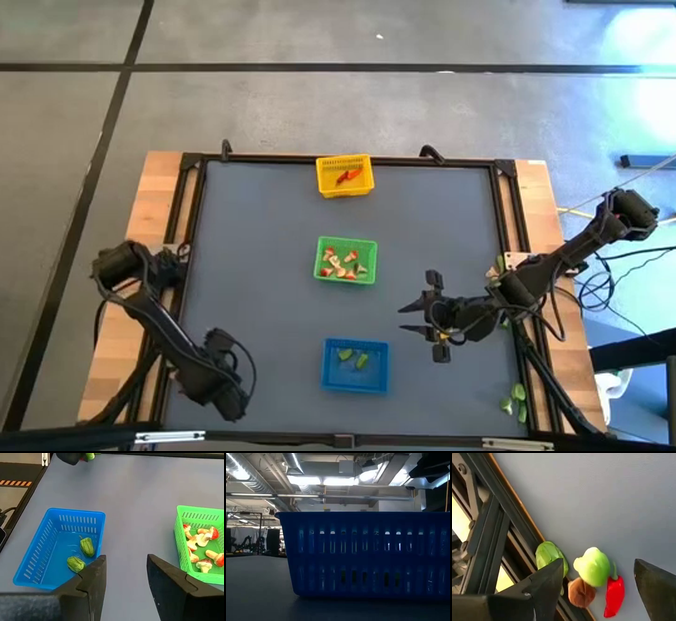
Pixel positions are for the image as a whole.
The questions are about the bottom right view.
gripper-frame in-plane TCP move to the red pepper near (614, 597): 1.0 inches right; 2.0 inches down
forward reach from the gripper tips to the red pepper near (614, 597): 1.0 inches
